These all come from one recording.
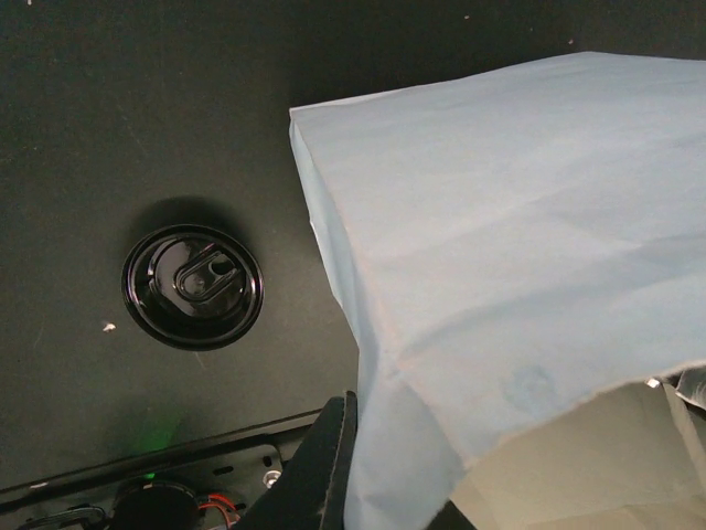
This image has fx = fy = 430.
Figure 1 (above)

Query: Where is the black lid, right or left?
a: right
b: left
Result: b
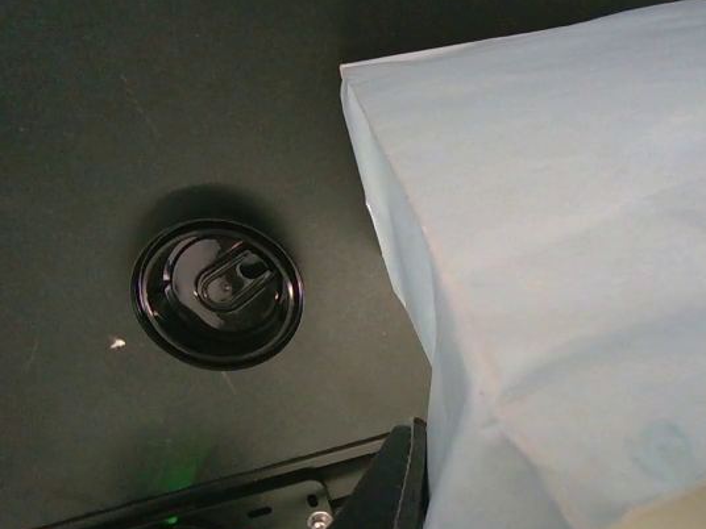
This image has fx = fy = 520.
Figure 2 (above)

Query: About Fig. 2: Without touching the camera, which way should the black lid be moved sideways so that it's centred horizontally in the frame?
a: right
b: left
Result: a
